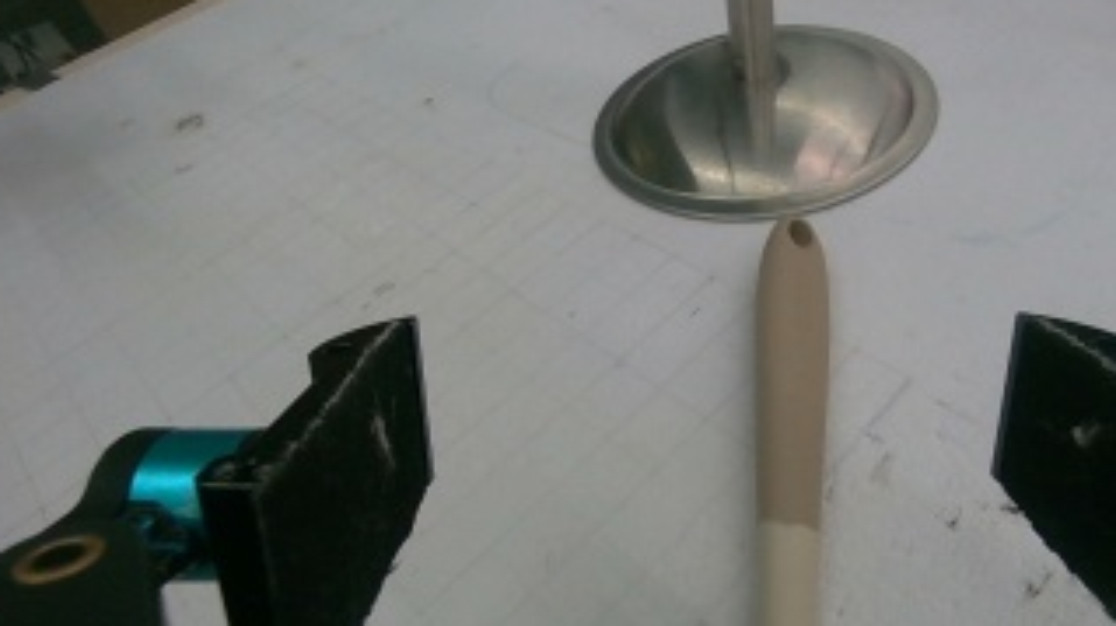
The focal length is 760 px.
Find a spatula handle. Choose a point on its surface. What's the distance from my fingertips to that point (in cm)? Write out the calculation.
Where the fingertips would meet: pixel (693, 375), depth ≈ 11.2 cm
Spatula handle: pixel (792, 368), depth ≈ 21.9 cm
Forward = object depth - fingertip depth = 21.9 - 11.2 = 10.7 cm
Right of the fingertips ≈ 3.7 cm
Down from the fingertips ≈ 0.4 cm
Total distance = √(forward² + right² + down²) = √(10.7² + 3.7² + 0.4²) = 11.3 cm
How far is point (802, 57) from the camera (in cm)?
35.2
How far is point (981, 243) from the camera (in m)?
0.256
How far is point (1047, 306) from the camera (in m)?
0.233
